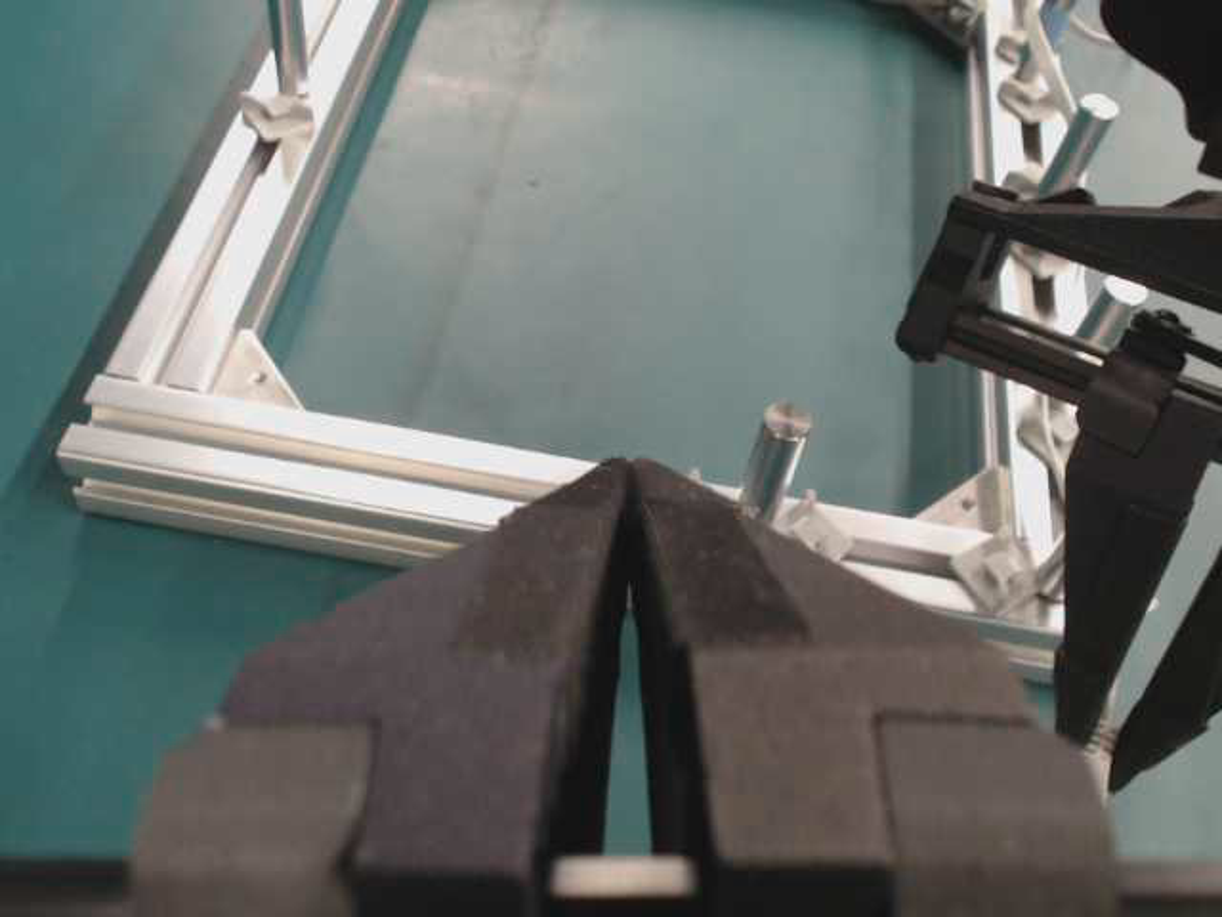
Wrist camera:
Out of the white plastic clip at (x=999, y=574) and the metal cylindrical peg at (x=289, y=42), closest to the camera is the white plastic clip.
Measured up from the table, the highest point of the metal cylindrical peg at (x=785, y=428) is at 7 centimetres.
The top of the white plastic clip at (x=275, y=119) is 4 centimetres above the table.
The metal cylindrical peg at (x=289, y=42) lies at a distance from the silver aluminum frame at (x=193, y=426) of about 15 centimetres.
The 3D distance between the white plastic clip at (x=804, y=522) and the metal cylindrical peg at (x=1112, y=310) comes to 11 centimetres.
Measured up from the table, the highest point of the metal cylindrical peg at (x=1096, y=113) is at 8 centimetres.
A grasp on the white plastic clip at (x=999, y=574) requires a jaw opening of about 2 centimetres.
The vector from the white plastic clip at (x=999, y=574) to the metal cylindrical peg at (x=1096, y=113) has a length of 16 centimetres.
